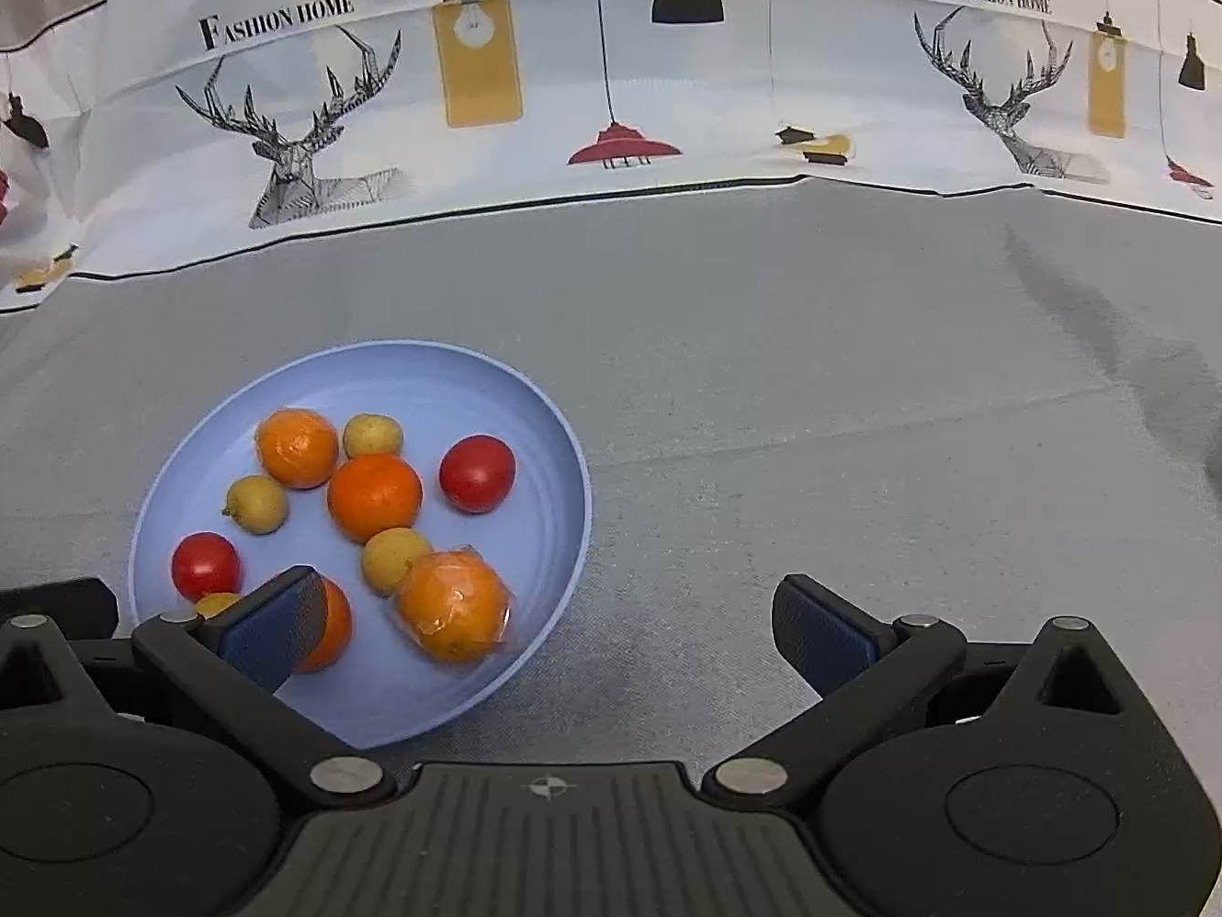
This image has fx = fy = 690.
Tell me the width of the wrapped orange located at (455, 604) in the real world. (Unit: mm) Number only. 38
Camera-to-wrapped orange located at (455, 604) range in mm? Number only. 224
